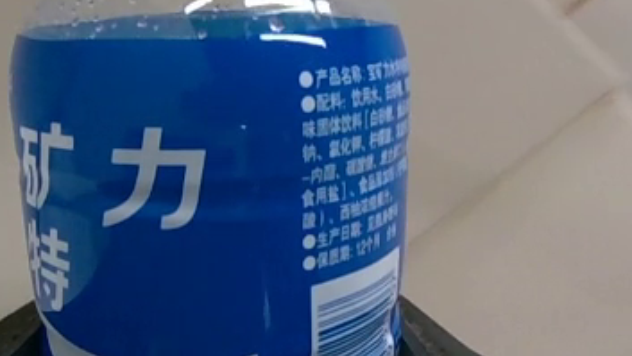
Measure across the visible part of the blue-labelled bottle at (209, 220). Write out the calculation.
Physical span: about 5.6 cm
Edge pixels: (24, 220), (403, 220)
Span in the image = 403 - 24 = 379 px
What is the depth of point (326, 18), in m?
0.090
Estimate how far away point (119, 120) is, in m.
0.087
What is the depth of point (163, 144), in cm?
8.7
